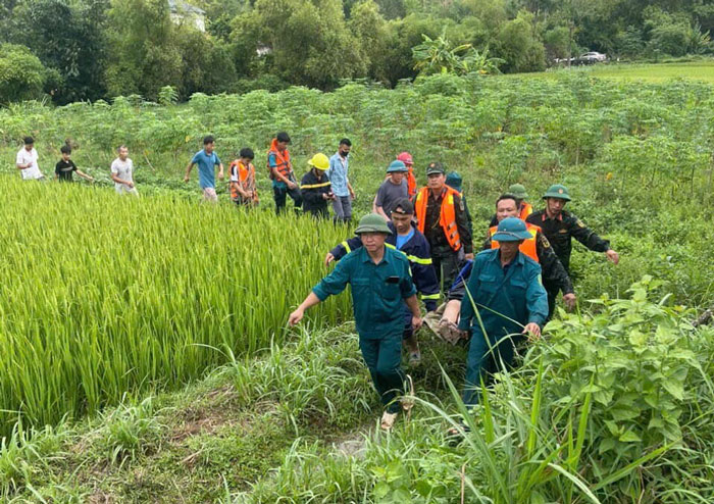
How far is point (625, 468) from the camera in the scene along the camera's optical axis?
210 centimetres

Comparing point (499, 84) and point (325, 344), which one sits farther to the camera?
point (499, 84)

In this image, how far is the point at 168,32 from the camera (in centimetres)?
3294

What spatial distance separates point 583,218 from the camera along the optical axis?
356 inches

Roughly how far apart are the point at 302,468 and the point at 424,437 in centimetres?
71

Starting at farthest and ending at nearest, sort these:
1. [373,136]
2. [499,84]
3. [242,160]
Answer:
[499,84] > [373,136] > [242,160]

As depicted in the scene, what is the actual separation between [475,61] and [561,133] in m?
12.1

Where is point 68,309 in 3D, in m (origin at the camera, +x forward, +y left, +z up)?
(4.51, 2.29, -0.46)

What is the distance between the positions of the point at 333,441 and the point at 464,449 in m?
1.69

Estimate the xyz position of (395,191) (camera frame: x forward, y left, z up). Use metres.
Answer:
(6.71, -0.45, 0.72)

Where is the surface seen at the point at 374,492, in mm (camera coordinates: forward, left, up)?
(2236, -70, -946)

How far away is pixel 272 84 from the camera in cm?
3462

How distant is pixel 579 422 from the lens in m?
2.19

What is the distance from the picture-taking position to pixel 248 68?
126ft

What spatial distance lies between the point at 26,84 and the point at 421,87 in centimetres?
2215

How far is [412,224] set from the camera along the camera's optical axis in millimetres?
4965

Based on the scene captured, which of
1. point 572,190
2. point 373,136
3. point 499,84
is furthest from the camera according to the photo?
point 499,84

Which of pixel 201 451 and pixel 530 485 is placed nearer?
pixel 530 485

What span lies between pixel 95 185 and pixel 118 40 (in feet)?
86.5

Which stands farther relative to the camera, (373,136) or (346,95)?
(346,95)

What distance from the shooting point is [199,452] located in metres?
3.58

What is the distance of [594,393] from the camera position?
219 centimetres

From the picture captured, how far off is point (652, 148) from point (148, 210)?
8076mm
